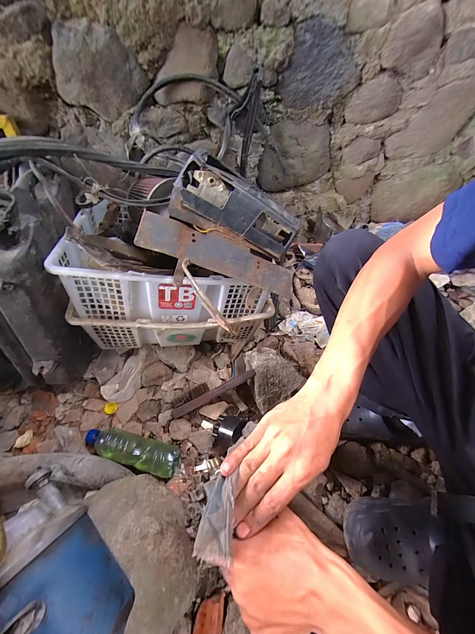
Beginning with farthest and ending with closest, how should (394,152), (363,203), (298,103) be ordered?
(363,203), (394,152), (298,103)

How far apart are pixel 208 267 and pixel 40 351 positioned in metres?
0.41

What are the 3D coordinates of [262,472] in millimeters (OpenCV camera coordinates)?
(24, 154, 250)

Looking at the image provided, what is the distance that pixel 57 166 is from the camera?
1.494 feet

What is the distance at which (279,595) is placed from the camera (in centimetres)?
21.3

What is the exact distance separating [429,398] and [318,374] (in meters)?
0.27

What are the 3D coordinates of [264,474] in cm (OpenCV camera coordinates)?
(2.7, 15.5, 24.8)

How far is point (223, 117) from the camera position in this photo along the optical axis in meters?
0.67

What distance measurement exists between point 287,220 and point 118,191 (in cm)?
52.3

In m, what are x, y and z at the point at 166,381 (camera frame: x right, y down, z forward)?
(-0.202, 0.182, 0.715)

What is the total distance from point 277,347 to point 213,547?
578mm

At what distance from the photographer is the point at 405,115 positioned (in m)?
0.73

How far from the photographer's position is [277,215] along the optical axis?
0.50m

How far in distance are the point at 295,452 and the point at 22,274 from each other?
0.49 metres

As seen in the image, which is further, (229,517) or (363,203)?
(363,203)

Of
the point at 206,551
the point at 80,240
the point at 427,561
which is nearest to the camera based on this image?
the point at 206,551

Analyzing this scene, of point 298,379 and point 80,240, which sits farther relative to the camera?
point 298,379

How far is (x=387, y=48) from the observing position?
2.002 feet

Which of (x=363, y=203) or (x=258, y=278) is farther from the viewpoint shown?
(x=363, y=203)

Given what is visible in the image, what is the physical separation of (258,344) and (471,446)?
522 mm

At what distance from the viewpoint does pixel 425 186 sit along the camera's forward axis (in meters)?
0.89

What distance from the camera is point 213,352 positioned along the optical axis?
775mm

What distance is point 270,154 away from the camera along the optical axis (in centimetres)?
77.9
